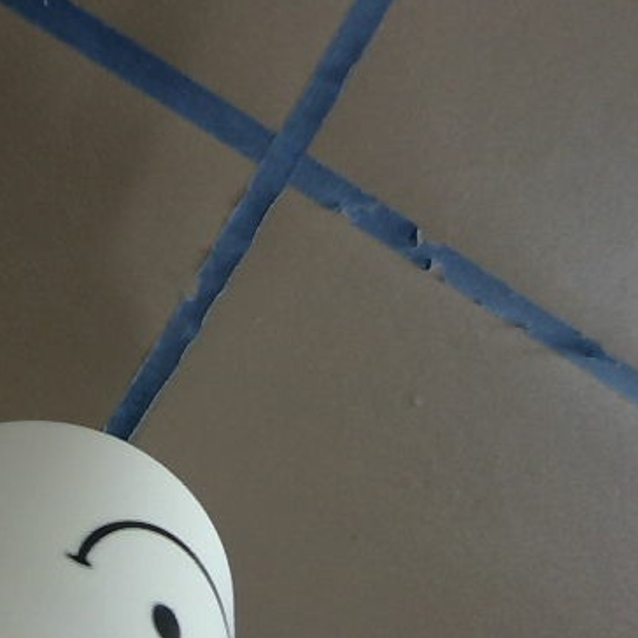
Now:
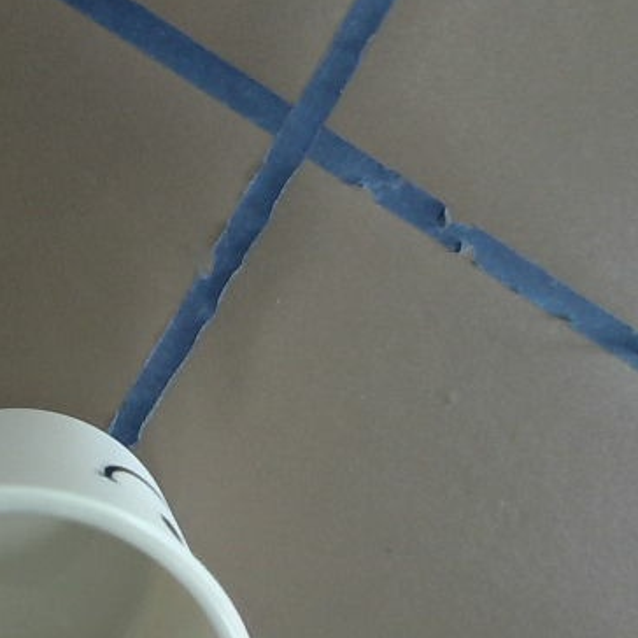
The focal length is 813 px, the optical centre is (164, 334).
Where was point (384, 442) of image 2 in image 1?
[354, 443]
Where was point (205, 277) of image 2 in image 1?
[190, 300]
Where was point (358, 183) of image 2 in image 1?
[337, 207]
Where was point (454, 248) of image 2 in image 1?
[424, 265]
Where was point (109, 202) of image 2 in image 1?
[98, 232]
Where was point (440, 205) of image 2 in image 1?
[413, 227]
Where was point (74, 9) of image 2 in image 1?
[62, 42]
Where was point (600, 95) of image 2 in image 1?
[565, 118]
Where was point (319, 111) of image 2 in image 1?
[302, 139]
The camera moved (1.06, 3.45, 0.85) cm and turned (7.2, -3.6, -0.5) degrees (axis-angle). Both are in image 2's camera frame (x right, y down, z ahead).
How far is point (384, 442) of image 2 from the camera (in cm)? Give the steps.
In image 1: (354, 443)
Lens distortion: small
With the camera's turn undone = (354, 443) rotated by (-7.2, 3.6, 0.5) degrees = (413, 554)
Disparity in y = 554 - 442 = 112 px
Pixels from centre = 554 - 334 = 220 px
Depth = (focal length * move down - pixels from centre * move ahead) / disparity = (813 * 3.45 - 220 * 0.85) / 112 = (2804.85 - 187) / 112 = 2617.85 / 112 = 23.4 cm
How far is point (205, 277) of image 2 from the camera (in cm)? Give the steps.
In image 1: (190, 300)
Lens distortion: small
With the camera's turn undone = (190, 300) rotated by (-7.2, 3.6, 0.5) degrees = (241, 403)
Disparity in y = 403 - 277 = 126 px
Pixels from centre = 403 - 334 = 69 px
Depth = (focal length * move down - pixels from centre * move ahead) / disparity = (813 * 3.45 - 69 * 0.85) / 126 = (2804.85 - 58.65) / 126 = 2746.2 / 126 = 21.8 cm
